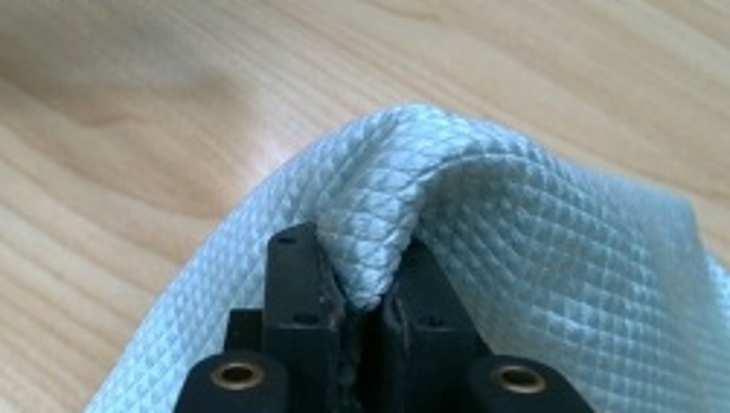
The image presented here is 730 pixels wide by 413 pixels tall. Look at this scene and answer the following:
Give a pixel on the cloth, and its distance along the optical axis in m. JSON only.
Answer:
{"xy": [548, 260], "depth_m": 0.112}

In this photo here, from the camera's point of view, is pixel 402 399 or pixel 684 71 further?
pixel 684 71

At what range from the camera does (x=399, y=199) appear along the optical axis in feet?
0.31

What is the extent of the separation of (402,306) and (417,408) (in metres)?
0.01

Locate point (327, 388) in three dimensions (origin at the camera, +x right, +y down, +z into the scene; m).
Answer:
(-0.005, 0.023, 0.077)

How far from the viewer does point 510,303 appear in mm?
112

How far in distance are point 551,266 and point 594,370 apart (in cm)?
2.6

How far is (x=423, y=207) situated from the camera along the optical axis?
9.9cm

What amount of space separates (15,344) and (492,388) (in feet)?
0.45

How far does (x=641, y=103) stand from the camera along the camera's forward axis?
0.22m

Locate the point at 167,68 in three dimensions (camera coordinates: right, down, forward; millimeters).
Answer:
(-65, -45, 205)

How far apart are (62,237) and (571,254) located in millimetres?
135

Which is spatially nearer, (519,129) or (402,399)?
(402,399)

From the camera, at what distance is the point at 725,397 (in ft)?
0.54

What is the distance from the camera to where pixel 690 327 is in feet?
0.51

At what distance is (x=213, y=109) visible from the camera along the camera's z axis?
200 millimetres

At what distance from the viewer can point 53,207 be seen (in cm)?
17.6

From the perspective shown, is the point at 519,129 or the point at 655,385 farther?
the point at 519,129
